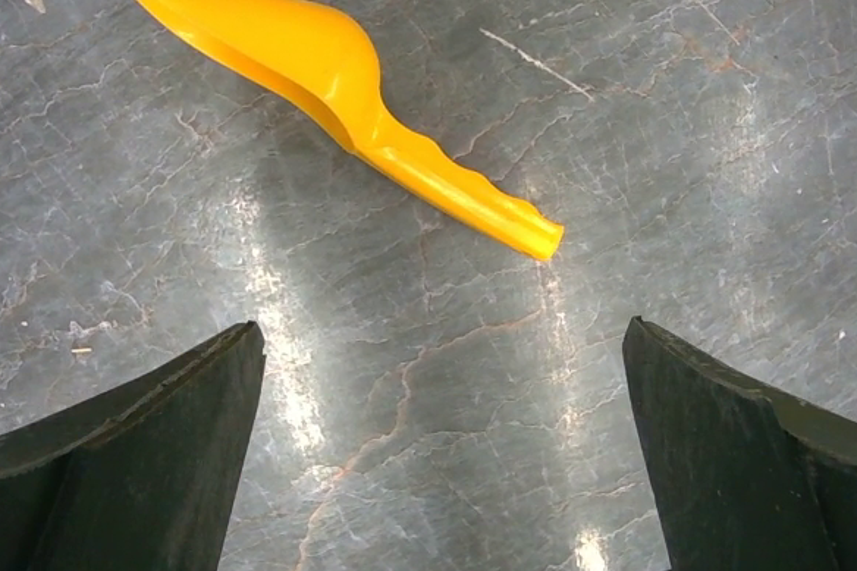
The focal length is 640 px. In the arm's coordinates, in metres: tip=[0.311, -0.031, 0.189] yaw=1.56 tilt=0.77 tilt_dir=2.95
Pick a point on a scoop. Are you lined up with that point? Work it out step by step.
Scoop: at (288, 41)
Going straight down, the gripper lands at: (386, 250)
Error right in the image ≈ -0.042 m
Error up in the image ≈ 0.090 m
Image right, in the arm's axes = (cos(yaw), sin(yaw)) = (cos(1.56), sin(1.56)) = (0.011, 1.000)
Image up, in the arm's axes = (-sin(yaw), cos(yaw)) = (-1.000, 0.011)
Move = error right * image right + error up * image up = -0.042 * (0.011, 1.000) + 0.090 * (-1.000, 0.011) = (-0.090, -0.041) m
New position = tip + move = (0.311, -0.031) + (-0.090, -0.041) = (0.221, -0.072) m
Length of the move = sqrt((-0.090)^2 + (-0.041)^2) = 0.099 m
Lined up (within 0.02 m)? 0.099 >= 0.02, so no
